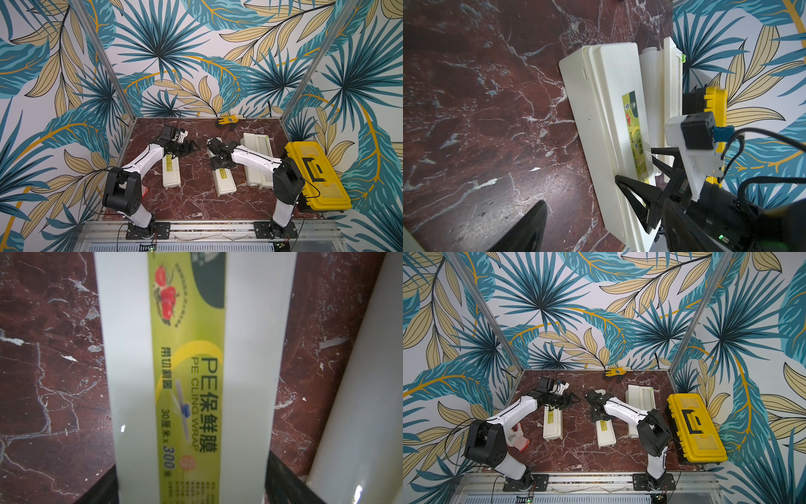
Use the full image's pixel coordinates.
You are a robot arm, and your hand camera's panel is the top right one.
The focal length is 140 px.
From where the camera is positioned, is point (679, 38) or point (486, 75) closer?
point (486, 75)

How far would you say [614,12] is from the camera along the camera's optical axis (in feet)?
1.038

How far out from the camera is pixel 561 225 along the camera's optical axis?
0.238 metres

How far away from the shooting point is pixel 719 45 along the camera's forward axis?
1.835 ft

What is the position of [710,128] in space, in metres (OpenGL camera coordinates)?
(0.107, -0.003, -0.141)

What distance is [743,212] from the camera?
0.151m

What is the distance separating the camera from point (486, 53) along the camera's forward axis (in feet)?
0.519

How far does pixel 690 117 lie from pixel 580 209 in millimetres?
237

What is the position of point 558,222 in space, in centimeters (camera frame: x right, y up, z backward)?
(-7.5, -14.9, -23.3)

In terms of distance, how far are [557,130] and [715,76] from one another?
2.223 ft

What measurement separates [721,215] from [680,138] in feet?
0.300

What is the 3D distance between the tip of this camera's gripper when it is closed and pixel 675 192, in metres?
0.115

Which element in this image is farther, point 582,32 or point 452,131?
point 582,32

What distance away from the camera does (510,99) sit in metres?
0.177

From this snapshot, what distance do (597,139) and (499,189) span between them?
5.46 inches

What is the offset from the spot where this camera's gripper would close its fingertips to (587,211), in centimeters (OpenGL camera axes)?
(-3.2, -10.9, -18.4)

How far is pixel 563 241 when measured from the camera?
0.242 metres

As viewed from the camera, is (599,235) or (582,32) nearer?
(582,32)

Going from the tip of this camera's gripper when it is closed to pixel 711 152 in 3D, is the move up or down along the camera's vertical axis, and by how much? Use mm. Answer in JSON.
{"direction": "up", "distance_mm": 25}

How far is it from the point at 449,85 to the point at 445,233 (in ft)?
0.455

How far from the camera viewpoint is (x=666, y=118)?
35.1 centimetres

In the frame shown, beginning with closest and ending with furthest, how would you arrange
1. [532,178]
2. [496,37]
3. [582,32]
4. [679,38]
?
[496,37], [532,178], [582,32], [679,38]

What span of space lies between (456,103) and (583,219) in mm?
256

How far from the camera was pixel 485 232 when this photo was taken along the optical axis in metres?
0.163

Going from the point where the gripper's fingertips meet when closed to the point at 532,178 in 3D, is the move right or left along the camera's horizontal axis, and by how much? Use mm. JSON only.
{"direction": "left", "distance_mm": 101}

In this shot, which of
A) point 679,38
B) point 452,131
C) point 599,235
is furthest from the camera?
point 679,38

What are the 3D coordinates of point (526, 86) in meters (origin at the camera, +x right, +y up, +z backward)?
(-0.104, 0.048, -0.190)
